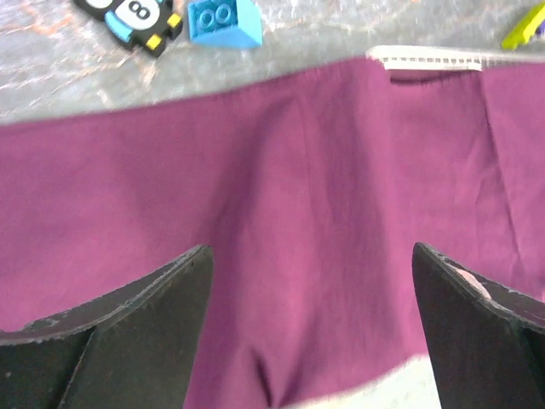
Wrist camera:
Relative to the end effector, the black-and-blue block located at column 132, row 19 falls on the left.
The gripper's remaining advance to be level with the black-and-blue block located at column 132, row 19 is 20.4 cm.
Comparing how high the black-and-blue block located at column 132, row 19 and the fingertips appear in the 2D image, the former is higher.
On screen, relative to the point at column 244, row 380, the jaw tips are higher.
